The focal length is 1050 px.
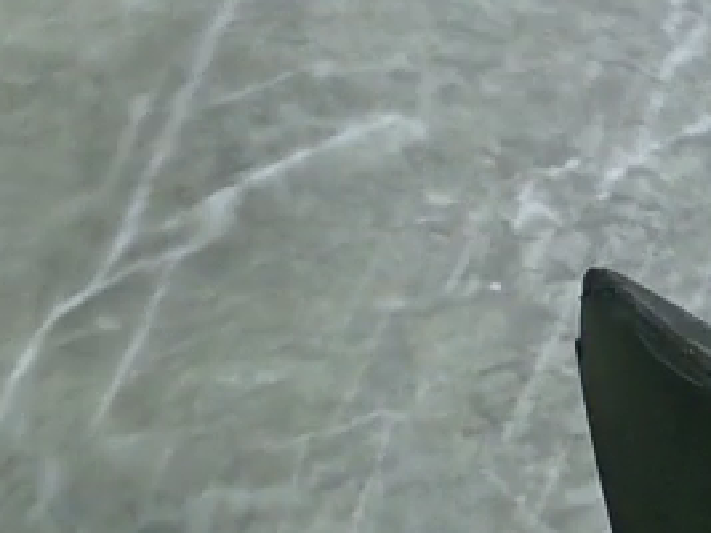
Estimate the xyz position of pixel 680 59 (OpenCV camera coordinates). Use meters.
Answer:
(0.149, -0.095, 0.476)

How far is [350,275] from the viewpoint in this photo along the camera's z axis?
389mm

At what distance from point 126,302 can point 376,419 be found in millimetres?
105

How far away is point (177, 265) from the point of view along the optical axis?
35.5 centimetres

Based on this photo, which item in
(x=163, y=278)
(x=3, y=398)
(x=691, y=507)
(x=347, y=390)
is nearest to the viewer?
(x=691, y=507)

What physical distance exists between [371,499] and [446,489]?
33 millimetres

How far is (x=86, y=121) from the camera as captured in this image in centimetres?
34.0

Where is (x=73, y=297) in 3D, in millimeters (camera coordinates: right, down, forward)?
(-92, 10, 337)

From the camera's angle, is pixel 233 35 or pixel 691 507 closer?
pixel 691 507

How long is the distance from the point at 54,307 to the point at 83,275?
0.01 m

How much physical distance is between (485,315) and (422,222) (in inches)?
1.84

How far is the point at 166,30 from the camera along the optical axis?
35.4cm

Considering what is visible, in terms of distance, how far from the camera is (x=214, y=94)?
0.36 meters

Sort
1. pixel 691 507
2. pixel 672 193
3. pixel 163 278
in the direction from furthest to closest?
pixel 672 193, pixel 163 278, pixel 691 507

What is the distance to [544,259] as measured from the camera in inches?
17.09

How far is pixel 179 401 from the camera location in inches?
13.99

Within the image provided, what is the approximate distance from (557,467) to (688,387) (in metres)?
0.34

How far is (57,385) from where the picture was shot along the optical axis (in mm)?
335

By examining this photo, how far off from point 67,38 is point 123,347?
0.341ft

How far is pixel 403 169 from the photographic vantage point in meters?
0.40

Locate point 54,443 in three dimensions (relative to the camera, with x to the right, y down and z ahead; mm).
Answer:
(-96, 56, 334)

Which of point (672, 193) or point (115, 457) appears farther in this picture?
point (672, 193)

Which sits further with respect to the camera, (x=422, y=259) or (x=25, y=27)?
(x=422, y=259)
